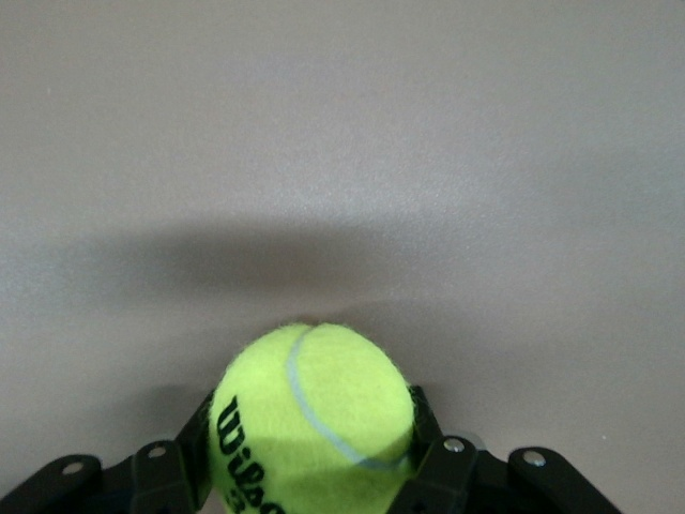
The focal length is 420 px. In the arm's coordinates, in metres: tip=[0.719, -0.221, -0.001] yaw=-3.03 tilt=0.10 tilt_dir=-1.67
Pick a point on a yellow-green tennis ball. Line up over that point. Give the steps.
Yellow-green tennis ball: pixel (310, 422)
Where the gripper would land: (317, 409)
Offset right in the image: about 0.000 m
Offset up in the image: about 0.015 m (measured parallel to the ground, though from here the point appears below the landing spot)
Image right, in the arm's axes = (cos(yaw), sin(yaw)) = (cos(-3.03), sin(-3.03)) = (-0.994, -0.111)
Image up, in the arm's axes = (-sin(yaw), cos(yaw)) = (0.111, -0.994)
Move = offset right * image right + offset up * image up = 0.000 * (-0.994, -0.111) + 0.015 * (0.111, -0.994) = (0.002, -0.015) m
Goal = tip + move = (0.719, -0.221) + (0.002, -0.015) = (0.721, -0.236) m
Length of the move = sqrt(0.002^2 + (-0.015)^2) = 0.015 m
Lined up before moving (within 0.02 m)? 0.015 < 0.02, so yes
